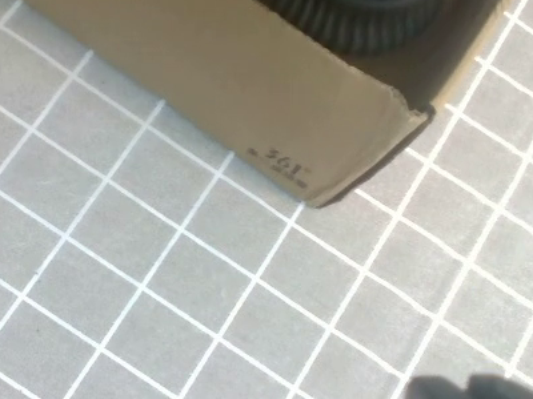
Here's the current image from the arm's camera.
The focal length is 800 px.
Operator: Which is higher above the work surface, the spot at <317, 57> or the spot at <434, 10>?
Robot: spot at <317, 57>
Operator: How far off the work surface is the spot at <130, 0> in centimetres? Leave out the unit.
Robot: 7.5
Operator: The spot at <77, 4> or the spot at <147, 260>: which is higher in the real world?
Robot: spot at <77, 4>
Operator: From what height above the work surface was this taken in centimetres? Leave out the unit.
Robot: 40.2
